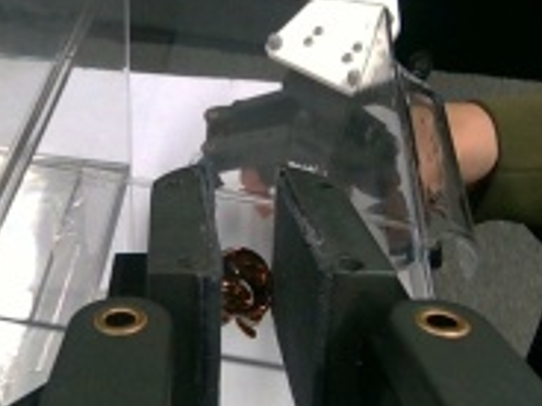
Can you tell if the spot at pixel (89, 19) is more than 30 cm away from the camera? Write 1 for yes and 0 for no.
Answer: 0
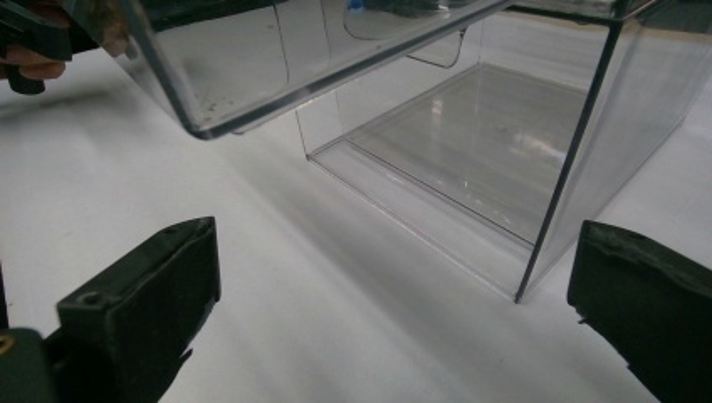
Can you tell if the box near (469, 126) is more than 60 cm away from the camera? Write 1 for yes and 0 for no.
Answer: 0
